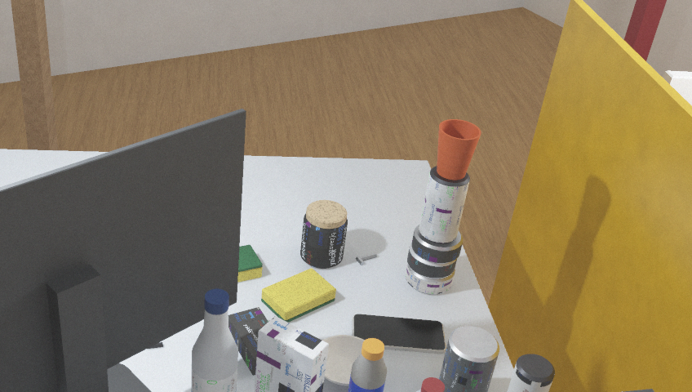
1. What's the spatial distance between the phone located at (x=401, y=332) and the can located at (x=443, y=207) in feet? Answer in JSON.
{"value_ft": 0.7}
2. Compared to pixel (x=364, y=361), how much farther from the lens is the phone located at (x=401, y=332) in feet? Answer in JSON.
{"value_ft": 0.7}
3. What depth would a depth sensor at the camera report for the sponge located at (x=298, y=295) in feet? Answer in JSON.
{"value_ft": 4.4}
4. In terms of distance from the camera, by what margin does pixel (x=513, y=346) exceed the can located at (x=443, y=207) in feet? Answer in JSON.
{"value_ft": 2.0}
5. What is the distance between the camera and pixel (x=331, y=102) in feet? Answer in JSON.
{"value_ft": 12.6}
